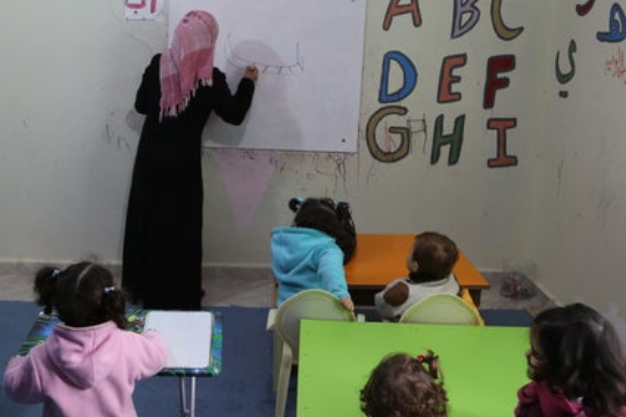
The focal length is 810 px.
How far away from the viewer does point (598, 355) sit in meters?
1.80

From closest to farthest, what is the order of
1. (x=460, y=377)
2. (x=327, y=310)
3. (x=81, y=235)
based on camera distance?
(x=460, y=377) → (x=327, y=310) → (x=81, y=235)

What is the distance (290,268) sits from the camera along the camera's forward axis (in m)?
3.10

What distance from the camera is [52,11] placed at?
161 inches

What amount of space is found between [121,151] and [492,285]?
86.6 inches

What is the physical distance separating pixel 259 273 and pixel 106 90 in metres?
1.31

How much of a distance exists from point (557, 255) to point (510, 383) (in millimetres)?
2182

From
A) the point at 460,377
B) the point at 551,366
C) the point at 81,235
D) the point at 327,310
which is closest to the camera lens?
the point at 551,366

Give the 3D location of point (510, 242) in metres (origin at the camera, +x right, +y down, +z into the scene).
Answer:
(1.11, 0.19, 4.66)

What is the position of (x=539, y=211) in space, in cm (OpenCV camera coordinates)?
(123, 1, 450)

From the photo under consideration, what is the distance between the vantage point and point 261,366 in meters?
3.59

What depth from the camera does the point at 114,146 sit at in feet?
14.1

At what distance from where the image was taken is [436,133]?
4429mm

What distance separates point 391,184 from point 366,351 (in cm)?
222

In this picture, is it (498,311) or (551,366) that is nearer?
(551,366)

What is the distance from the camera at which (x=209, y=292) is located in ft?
14.4

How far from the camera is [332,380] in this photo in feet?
7.22

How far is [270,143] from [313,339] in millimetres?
2096

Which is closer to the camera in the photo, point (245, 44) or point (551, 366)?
point (551, 366)

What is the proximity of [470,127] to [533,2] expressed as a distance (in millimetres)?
729

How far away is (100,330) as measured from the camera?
2.06m

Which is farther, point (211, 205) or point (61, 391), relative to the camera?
point (211, 205)

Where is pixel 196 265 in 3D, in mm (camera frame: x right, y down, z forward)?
(-589, 290, 4064)
